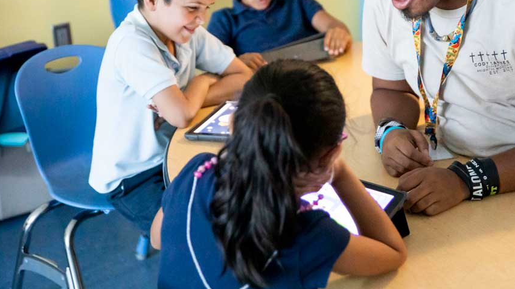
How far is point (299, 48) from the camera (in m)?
2.267
